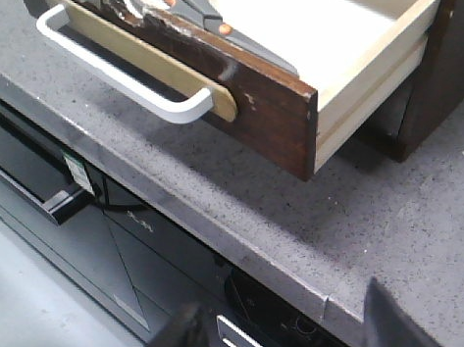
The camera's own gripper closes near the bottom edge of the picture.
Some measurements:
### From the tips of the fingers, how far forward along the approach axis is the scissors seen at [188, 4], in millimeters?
363 mm

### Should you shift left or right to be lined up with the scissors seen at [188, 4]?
left

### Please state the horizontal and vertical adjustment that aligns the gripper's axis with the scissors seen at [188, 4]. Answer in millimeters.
left 85 mm; up 85 mm

